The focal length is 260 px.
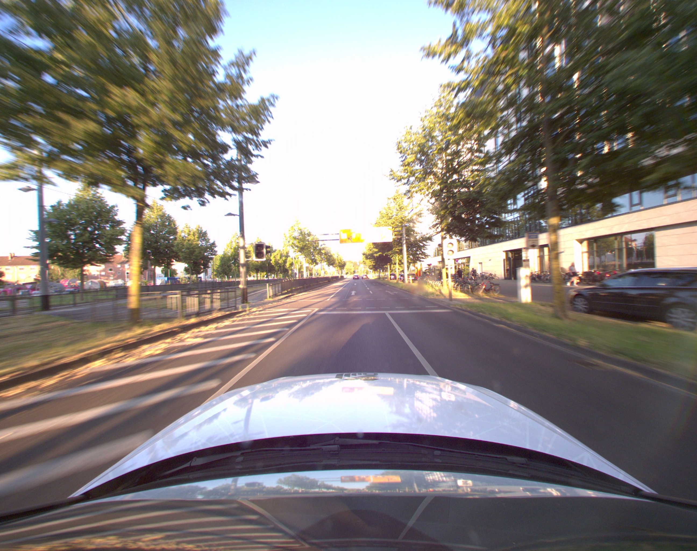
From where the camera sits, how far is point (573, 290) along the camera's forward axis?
8.87 m

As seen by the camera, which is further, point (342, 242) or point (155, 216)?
point (155, 216)

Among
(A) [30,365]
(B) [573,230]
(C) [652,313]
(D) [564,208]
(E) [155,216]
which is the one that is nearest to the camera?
(A) [30,365]

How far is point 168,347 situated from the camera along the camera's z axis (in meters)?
5.62

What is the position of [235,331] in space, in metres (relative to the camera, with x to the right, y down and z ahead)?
(-3.30, 1.58, 7.27)

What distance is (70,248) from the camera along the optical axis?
26.4 m

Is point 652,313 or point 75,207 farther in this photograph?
point 75,207

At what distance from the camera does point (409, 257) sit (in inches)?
1433

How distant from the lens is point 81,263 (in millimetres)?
27660

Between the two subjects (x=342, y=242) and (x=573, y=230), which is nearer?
(x=573, y=230)

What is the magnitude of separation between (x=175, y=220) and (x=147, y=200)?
39.5m

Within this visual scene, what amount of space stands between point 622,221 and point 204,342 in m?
25.9

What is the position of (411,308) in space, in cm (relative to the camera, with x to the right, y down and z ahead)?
(246, 147, 1108)

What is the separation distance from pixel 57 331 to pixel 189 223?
2260 centimetres

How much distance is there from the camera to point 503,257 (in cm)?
3320

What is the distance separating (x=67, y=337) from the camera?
254 inches

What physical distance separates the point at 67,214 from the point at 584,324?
4006cm

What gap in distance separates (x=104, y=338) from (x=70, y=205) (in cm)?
3108

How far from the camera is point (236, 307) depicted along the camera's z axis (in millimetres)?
12185

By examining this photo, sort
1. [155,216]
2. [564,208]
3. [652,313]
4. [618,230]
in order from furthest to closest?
[155,216] > [618,230] > [564,208] > [652,313]

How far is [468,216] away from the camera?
52.8 feet

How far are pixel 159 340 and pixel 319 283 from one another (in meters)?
30.3

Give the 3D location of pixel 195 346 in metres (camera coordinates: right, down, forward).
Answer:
(-3.49, 1.57, 5.77)
